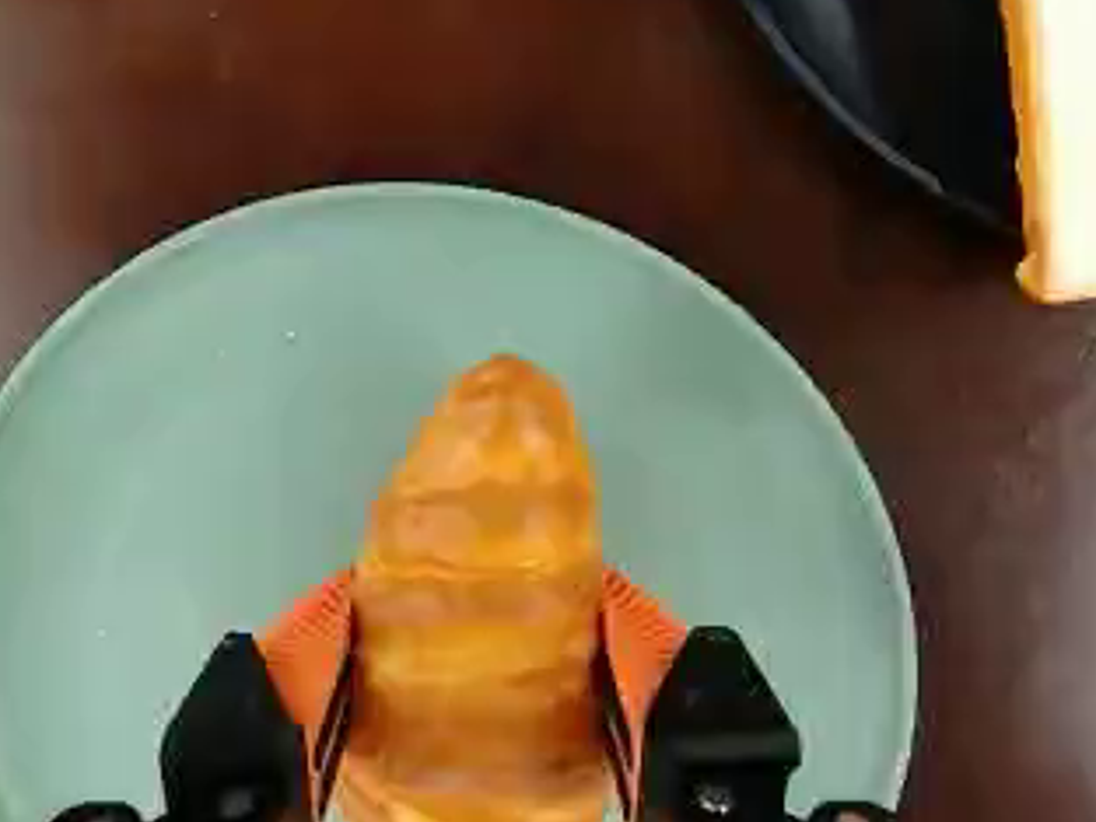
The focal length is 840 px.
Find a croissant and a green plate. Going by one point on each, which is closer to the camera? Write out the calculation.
Croissant: pixel (477, 785), depth ≈ 16.1 cm
Green plate: pixel (180, 459), depth ≈ 22.6 cm
Depths: 16.1 < 22.6
Closer: croissant
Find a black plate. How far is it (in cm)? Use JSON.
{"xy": [891, 29], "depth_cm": 19.0}
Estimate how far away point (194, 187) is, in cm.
21.8
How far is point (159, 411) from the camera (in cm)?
22.2
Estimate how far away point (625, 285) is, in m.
0.199
